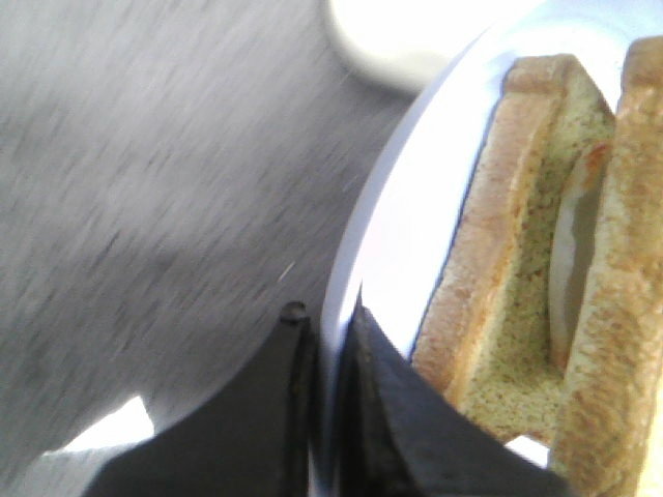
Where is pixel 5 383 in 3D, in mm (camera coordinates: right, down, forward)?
(-103, 50, 161)

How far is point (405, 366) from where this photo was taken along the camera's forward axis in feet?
0.29

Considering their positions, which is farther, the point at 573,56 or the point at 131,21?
the point at 131,21

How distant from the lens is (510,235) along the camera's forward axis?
0.14m

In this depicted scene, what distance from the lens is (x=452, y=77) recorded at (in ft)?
0.37

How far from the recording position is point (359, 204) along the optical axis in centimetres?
10.8

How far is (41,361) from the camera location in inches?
6.56

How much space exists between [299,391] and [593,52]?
151 mm

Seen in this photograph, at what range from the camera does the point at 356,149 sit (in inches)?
9.67

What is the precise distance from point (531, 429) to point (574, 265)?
0.156 ft

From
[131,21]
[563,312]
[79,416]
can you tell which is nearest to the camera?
[563,312]

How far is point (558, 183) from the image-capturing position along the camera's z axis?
0.15 metres

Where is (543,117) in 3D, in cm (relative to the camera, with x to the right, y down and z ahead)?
(6.0, -3.1, 14.4)

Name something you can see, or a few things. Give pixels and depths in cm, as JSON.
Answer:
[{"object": "fried egg", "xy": [575, 250], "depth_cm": 14.1}]

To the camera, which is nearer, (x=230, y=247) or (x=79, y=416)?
(x=79, y=416)

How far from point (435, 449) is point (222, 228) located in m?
0.16

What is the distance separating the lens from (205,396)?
19.4 cm

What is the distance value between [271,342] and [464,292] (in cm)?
6.8
